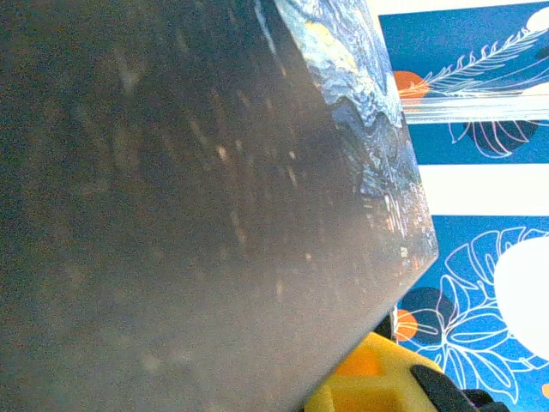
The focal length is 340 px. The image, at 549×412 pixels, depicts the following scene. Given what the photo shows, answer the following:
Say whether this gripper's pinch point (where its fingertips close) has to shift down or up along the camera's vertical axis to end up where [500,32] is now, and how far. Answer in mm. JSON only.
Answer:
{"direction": "up", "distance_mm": 310}

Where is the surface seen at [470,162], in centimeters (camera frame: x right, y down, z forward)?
(42.3, -9.3, 72.4)

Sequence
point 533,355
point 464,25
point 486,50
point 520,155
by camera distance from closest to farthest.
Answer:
point 464,25 < point 486,50 < point 533,355 < point 520,155

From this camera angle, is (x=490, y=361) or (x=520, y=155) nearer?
(x=490, y=361)

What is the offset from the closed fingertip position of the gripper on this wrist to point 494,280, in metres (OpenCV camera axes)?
(0.440, 0.115, 0.578)

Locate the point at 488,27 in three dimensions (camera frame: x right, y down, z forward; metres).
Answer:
(0.333, -0.278, 0.521)

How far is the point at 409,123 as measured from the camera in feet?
2.467

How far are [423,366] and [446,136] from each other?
0.784 meters

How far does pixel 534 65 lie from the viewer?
60.9 cm

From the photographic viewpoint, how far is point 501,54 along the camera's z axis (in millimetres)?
582

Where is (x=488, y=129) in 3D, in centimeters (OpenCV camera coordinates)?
(46.7, -16.7, 73.0)

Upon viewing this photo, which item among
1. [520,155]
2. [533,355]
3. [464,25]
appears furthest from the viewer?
[520,155]

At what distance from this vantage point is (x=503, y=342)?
0.647 m

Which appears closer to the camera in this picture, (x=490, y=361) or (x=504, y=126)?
(x=490, y=361)

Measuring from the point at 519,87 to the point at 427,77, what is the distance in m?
0.202

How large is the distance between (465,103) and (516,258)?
340mm

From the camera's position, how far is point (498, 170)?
0.712 m

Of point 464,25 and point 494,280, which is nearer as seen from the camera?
point 464,25

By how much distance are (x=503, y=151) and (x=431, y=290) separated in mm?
339

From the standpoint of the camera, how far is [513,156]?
713mm

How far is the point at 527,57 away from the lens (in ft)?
1.922

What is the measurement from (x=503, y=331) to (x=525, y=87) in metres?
0.490

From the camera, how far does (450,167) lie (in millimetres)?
727

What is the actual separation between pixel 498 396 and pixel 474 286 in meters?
0.201

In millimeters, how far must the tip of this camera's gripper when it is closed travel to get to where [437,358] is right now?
696

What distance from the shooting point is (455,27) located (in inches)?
20.57

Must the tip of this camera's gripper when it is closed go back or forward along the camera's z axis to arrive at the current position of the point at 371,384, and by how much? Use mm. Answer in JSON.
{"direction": "back", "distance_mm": 35}
